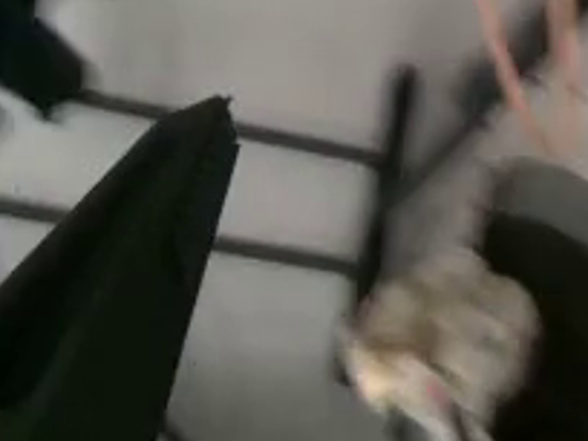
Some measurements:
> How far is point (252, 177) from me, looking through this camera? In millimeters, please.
1178 millimeters
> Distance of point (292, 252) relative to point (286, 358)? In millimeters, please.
127 millimeters
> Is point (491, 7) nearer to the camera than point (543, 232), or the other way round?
point (543, 232)
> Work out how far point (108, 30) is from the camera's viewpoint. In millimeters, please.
1178 millimeters
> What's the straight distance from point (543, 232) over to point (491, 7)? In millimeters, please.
355 millimeters
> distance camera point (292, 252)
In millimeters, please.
1166 millimeters
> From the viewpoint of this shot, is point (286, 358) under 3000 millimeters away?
yes
